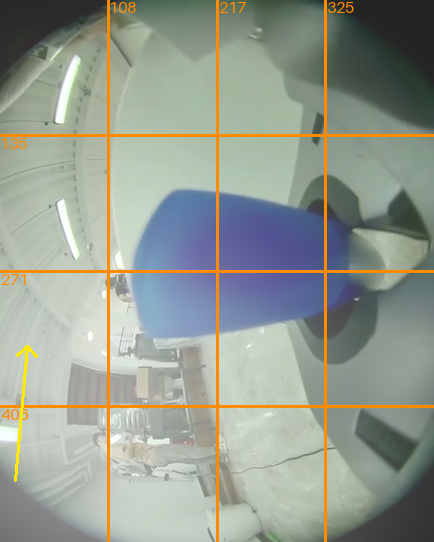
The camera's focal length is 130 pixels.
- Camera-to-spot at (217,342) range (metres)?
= 1.31
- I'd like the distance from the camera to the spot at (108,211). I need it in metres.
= 3.20
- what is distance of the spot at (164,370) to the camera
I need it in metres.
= 1.53
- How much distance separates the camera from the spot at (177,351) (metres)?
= 2.36
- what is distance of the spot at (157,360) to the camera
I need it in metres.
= 2.24
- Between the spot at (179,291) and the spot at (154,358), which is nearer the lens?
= spot at (179,291)
